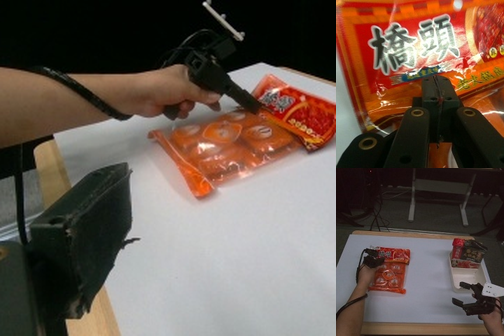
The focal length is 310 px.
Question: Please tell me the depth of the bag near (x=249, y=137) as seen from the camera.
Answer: 41.7 centimetres, roughly.

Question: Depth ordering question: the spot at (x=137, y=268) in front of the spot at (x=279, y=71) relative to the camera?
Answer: Yes

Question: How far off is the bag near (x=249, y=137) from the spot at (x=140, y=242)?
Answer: That's roughly 20.8 centimetres.

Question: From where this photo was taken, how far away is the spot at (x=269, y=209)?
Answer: Depth: 32.0 centimetres.

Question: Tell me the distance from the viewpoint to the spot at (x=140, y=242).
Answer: It's about 32.2 centimetres away.

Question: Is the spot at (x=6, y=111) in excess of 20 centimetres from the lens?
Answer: Yes

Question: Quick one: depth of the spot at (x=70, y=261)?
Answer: 6.9 centimetres.

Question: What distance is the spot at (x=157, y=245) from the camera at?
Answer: The depth is 31.4 centimetres.

